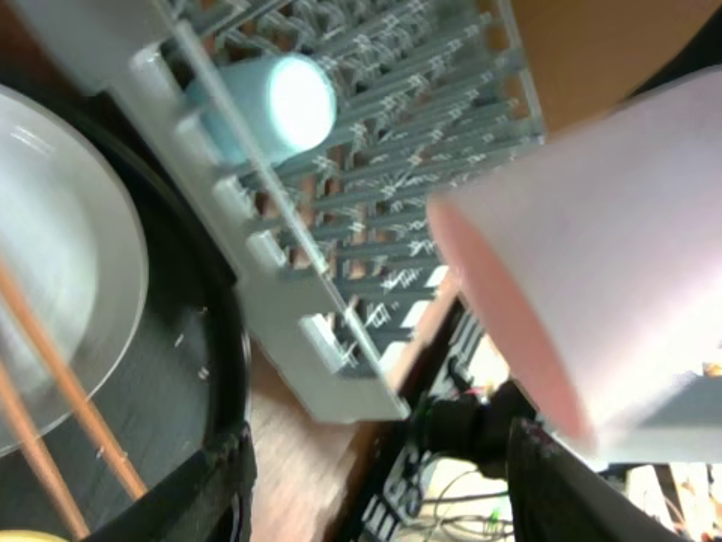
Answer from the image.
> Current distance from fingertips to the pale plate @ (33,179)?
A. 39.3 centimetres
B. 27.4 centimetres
B.
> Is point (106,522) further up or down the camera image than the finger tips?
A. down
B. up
A.
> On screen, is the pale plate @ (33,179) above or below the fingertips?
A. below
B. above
B.
